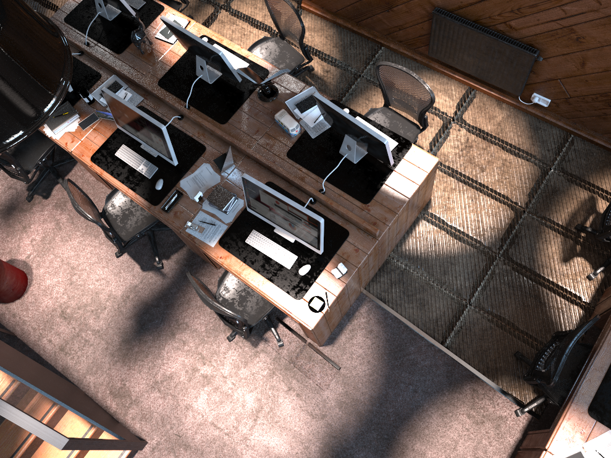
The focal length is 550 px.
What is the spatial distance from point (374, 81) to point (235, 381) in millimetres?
3297

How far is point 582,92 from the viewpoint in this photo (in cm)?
479

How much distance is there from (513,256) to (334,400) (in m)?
2.01

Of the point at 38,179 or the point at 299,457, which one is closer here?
the point at 299,457

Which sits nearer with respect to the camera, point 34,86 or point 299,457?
point 34,86

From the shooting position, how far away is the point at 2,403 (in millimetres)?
3302

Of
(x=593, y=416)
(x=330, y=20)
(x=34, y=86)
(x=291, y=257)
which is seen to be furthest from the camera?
(x=330, y=20)

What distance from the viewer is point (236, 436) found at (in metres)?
4.56

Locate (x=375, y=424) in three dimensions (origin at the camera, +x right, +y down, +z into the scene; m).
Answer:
(0.57, 1.59, 4.46)

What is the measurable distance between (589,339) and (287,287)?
99.6 inches

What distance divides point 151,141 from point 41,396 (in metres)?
2.13

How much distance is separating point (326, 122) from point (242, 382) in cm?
235

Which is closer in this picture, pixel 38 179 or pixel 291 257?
pixel 291 257

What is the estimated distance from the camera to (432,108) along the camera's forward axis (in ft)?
18.1

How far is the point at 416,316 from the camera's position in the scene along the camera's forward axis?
15.6ft

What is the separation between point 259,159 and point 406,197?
125cm

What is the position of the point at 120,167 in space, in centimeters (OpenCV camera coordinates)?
(-162, -54, 481)

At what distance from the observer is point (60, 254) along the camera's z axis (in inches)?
212

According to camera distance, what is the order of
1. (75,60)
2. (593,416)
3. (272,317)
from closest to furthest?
(593,416), (272,317), (75,60)

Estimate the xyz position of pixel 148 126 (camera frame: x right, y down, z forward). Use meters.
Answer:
(-1.25, -0.82, 4.38)

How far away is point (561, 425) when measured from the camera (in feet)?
11.9

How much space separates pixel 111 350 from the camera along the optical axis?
4965mm

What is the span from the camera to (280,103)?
15.9 ft
